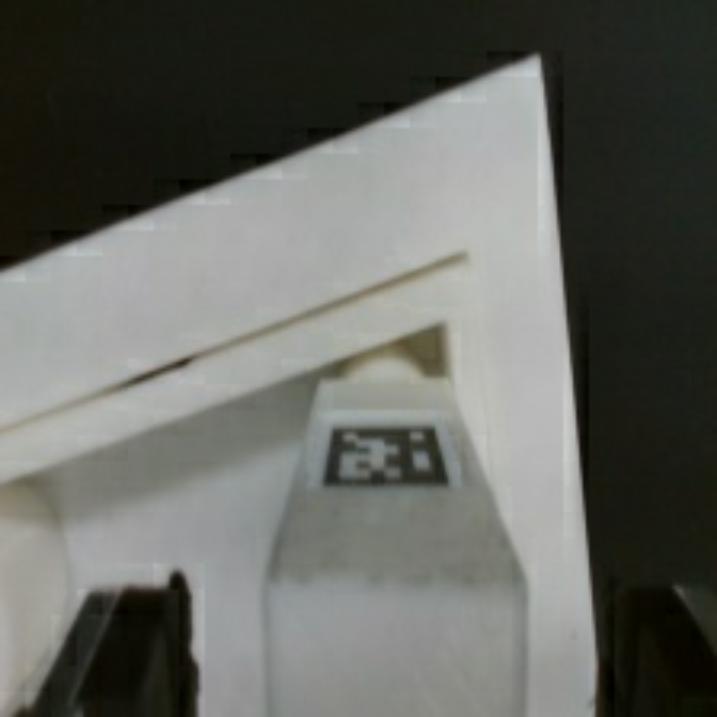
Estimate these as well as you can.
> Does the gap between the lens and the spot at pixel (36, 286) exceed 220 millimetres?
No.
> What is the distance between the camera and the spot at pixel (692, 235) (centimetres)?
Around 14.0 centimetres.
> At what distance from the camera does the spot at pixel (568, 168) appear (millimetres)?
Around 139 millimetres.
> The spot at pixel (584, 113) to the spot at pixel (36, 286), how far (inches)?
Around 5.5 inches.
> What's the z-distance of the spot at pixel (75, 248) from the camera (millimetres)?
Around 117 millimetres.
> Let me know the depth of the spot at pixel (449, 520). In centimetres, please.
Around 7.2 centimetres.
